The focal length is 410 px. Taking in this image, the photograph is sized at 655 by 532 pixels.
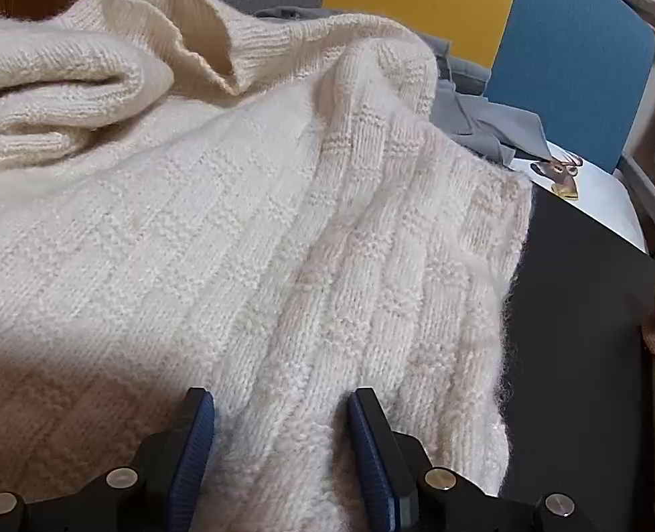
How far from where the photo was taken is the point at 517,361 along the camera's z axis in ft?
0.64

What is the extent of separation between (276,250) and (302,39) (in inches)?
5.67

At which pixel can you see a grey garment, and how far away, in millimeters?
(480,110), 670 millimeters

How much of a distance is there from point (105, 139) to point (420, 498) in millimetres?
194

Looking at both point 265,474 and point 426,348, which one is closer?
point 265,474

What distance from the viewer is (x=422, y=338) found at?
114 millimetres

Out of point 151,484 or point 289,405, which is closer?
point 151,484

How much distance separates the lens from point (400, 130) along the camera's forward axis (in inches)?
7.07

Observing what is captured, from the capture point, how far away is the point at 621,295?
284 millimetres

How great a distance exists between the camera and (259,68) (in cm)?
20.4

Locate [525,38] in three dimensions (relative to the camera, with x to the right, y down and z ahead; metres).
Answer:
(0.437, -0.488, 0.714)

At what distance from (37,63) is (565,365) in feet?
0.99

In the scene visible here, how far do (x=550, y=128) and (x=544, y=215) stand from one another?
605 mm

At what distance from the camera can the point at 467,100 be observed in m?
0.70

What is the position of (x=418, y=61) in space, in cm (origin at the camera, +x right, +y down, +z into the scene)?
(5.7, -12.2, 22.1)

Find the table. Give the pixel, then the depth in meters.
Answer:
[580, 325], 0.236 meters

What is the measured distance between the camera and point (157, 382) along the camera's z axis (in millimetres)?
95

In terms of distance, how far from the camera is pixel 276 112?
0.19 meters

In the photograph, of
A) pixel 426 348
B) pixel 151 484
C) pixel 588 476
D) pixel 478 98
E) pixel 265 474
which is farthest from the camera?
pixel 478 98
